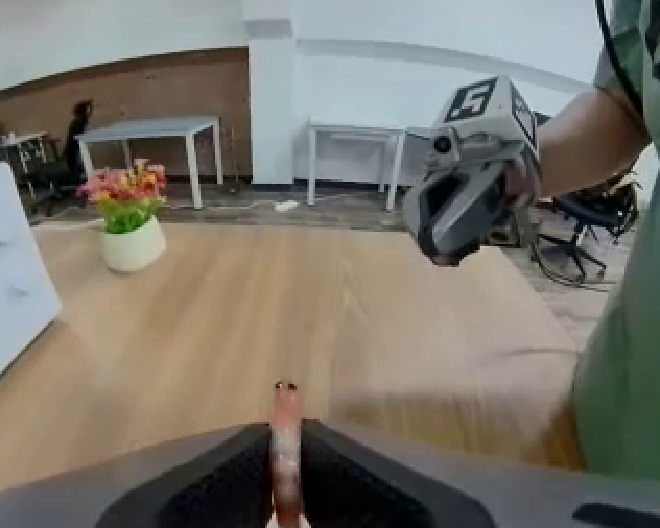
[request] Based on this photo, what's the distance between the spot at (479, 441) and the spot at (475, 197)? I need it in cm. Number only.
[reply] 25.6
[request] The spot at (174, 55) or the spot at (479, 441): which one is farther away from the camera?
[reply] spot at (174, 55)
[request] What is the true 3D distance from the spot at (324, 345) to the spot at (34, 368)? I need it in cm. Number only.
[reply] 39.6
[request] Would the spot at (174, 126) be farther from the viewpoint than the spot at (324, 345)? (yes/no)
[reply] Yes
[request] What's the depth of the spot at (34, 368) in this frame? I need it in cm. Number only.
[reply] 29.4
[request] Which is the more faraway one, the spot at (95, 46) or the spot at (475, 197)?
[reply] spot at (95, 46)
